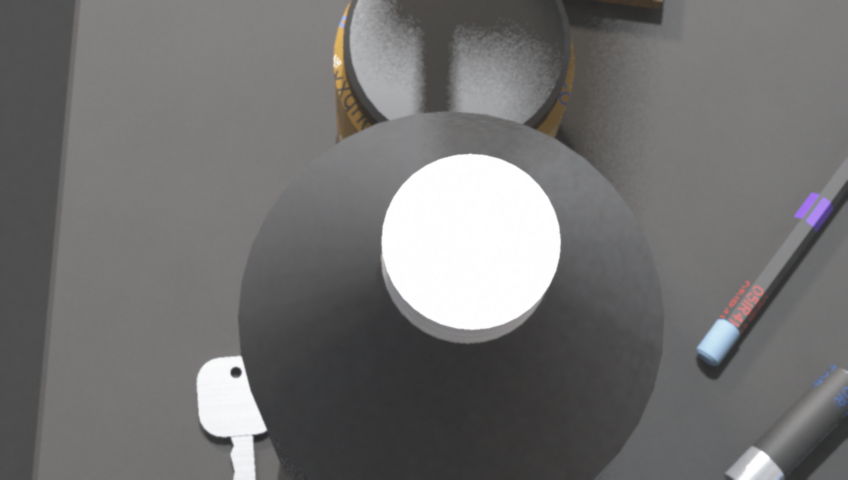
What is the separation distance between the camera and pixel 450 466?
0.395m

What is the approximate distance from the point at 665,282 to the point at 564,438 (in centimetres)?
26.9

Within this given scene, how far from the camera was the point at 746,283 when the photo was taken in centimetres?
65.8

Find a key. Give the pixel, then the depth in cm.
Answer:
[230,411], 64.6 cm

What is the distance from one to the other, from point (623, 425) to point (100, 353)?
278 mm

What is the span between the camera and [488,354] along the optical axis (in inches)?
14.48

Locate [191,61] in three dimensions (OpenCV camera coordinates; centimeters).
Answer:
(-7.6, -5.9, 67.3)

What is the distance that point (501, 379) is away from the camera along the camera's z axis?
1.229ft

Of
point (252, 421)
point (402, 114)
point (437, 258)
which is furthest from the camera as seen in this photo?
point (252, 421)

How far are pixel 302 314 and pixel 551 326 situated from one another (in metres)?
0.051

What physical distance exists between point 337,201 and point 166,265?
0.268m

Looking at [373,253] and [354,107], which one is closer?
[373,253]

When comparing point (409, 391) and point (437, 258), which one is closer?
point (437, 258)

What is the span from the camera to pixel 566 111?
0.673 m

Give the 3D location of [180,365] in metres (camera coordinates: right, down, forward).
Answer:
(-0.078, 0.040, 0.652)

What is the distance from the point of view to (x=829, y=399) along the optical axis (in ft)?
2.105

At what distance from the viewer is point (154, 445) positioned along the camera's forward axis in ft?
2.122

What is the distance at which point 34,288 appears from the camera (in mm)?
1270
